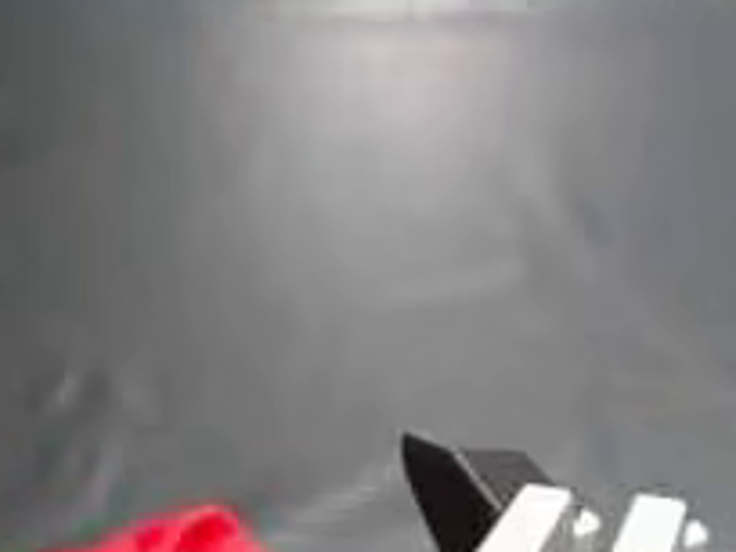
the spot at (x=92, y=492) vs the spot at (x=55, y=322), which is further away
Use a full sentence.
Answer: Of the spot at (x=92, y=492) and the spot at (x=55, y=322), the more remote from the camera is the spot at (x=55, y=322).
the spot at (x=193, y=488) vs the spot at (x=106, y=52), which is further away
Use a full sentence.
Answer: Of the spot at (x=193, y=488) and the spot at (x=106, y=52), the more remote from the camera is the spot at (x=106, y=52).
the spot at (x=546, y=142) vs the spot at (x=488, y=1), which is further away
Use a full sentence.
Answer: Of the spot at (x=546, y=142) and the spot at (x=488, y=1), the more remote from the camera is the spot at (x=488, y=1).
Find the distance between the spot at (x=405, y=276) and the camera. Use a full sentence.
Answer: The camera sees the spot at (x=405, y=276) at a depth of 359 mm.
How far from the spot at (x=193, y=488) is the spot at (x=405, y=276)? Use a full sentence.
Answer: The spot at (x=405, y=276) and the spot at (x=193, y=488) are 103 mm apart.
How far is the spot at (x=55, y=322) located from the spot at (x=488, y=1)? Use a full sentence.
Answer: The estimated distance from the spot at (x=488, y=1) to the spot at (x=55, y=322) is 262 mm.
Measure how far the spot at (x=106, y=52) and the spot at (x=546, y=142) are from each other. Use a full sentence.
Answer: The 3D distance between the spot at (x=106, y=52) and the spot at (x=546, y=142) comes to 172 mm.
